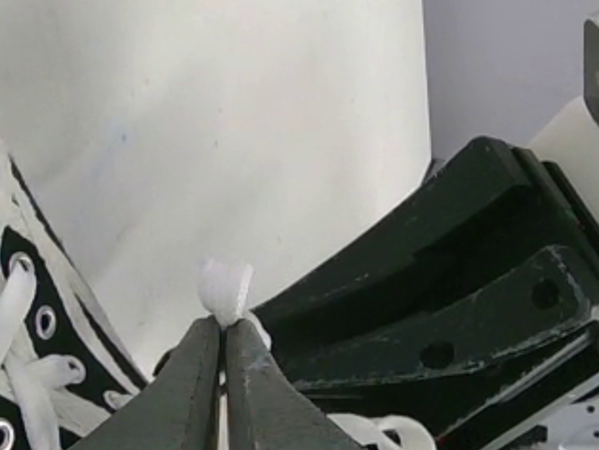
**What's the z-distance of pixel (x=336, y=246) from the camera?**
About 54.9 cm.

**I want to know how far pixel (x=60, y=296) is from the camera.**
About 19.3 cm.

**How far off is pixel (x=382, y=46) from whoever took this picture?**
About 61.7 cm.

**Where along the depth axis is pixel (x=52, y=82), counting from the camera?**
About 25.1 cm.

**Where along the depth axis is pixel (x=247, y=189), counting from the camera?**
About 40.2 cm.

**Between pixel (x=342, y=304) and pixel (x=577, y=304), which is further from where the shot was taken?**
Pixel (x=342, y=304).

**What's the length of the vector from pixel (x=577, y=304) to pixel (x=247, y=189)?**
About 23.2 cm.

